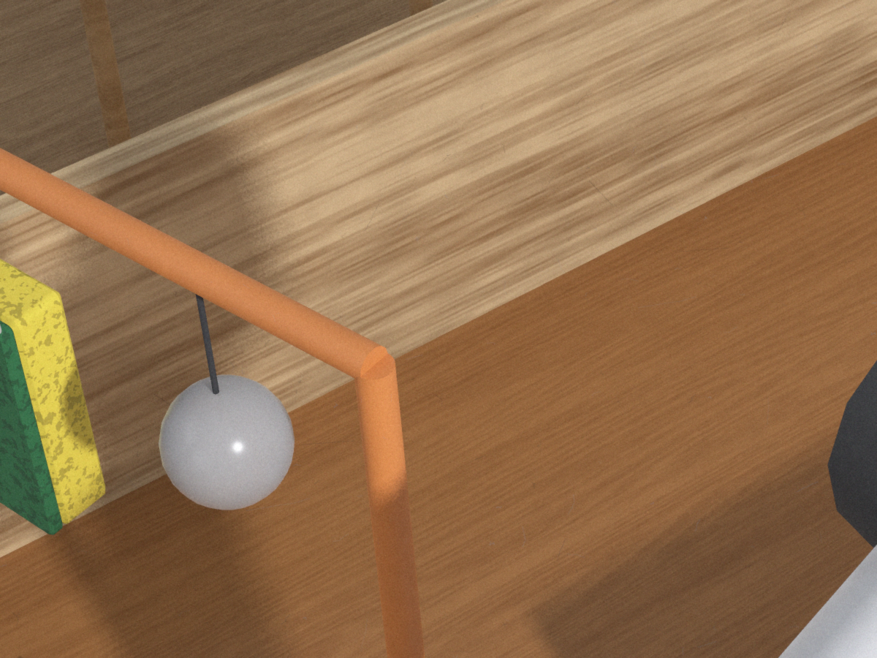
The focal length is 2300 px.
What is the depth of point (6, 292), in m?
0.808
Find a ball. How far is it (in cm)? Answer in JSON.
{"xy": [226, 442], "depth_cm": 70.9}
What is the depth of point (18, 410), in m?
0.815
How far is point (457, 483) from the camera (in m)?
1.264
